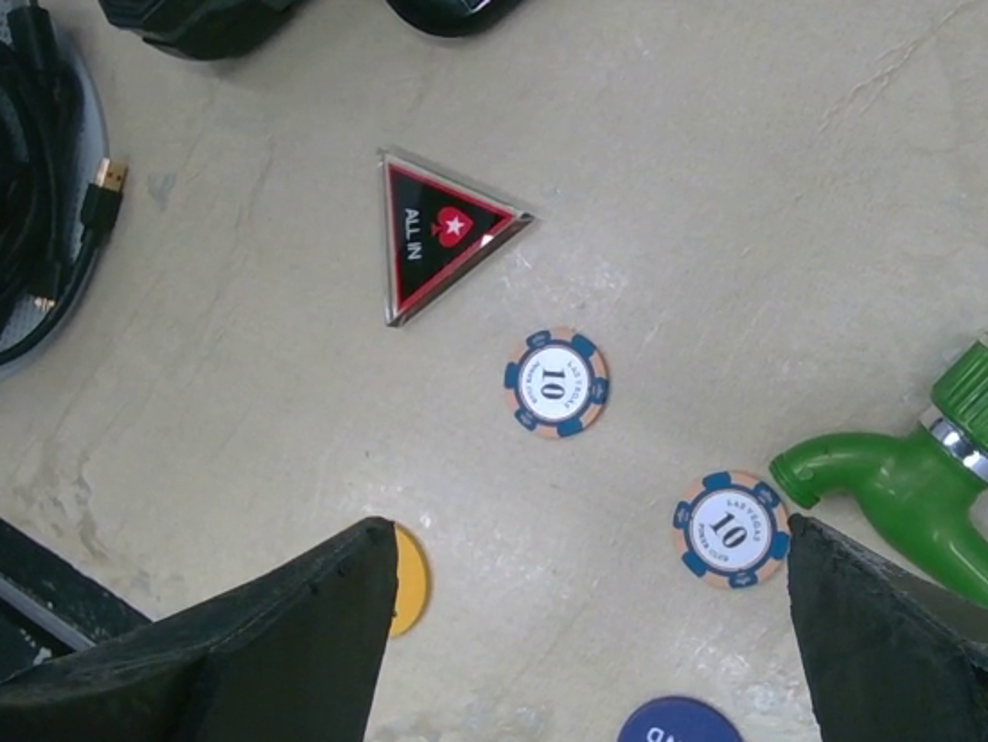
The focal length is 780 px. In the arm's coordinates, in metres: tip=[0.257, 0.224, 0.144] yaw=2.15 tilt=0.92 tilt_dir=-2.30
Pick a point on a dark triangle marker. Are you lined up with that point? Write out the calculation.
Dark triangle marker: pixel (442, 230)
Spot straight below the gripper: (710, 499)
Offset right in the image ≈ -0.100 m
Offset up in the image ≈ 0.101 m
Image right, in the arm's axes = (cos(yaw), sin(yaw)) = (cos(2.15), sin(2.15)) = (-0.547, 0.837)
Image up, in the arm's axes = (-sin(yaw), cos(yaw)) = (-0.837, -0.547)
Move = offset right · image right + offset up · image up = -0.100 · (-0.547, 0.837) + 0.101 · (-0.837, -0.547) = (-0.030, -0.139) m
Goal = tip + move = (0.257, 0.224) + (-0.030, -0.139) = (0.227, 0.085) m
Distance to move = √((-0.030)² + (-0.139)²) = 0.142 m
Lined up (within 0.02 m)? 0.142 ≥ 0.02, so no
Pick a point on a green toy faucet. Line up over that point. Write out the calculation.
Green toy faucet: pixel (952, 482)
Spot straight below the gripper: (710, 499)
Offset right in the image ≈ 0.076 m
Offset up in the image ≈ 0.008 m
Image right, in the arm's axes = (cos(yaw), sin(yaw)) = (cos(2.15), sin(2.15)) = (-0.547, 0.837)
Image up, in the arm's axes = (-sin(yaw), cos(yaw)) = (-0.837, -0.547)
Move = offset right · image right + offset up · image up = 0.076 · (-0.547, 0.837) + 0.008 · (-0.837, -0.547) = (-0.048, 0.059) m
Goal = tip + move = (0.257, 0.224) + (-0.048, 0.059) = (0.209, 0.283) m
Distance to move = √((-0.048)² + 0.059²) = 0.076 m
Lined up before the move (within 0.02 m)? 0.076 ≥ 0.02, so no
